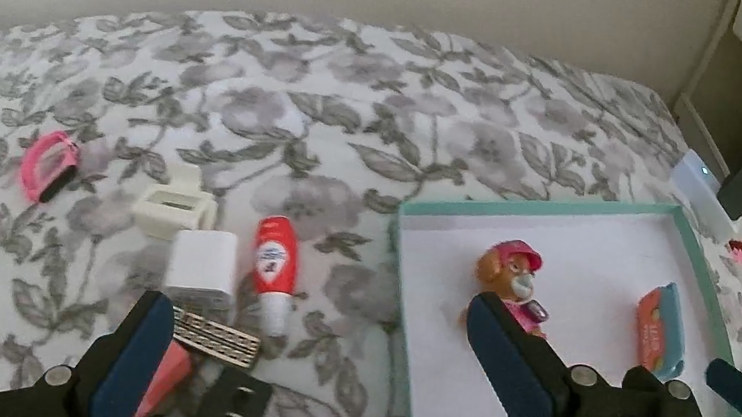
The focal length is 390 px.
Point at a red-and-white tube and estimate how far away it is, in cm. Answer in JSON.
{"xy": [275, 266], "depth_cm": 22.7}
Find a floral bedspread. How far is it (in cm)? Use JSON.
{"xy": [552, 127], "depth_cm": 33.8}
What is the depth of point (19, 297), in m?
0.218
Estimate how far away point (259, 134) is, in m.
0.318
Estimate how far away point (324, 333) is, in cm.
22.1
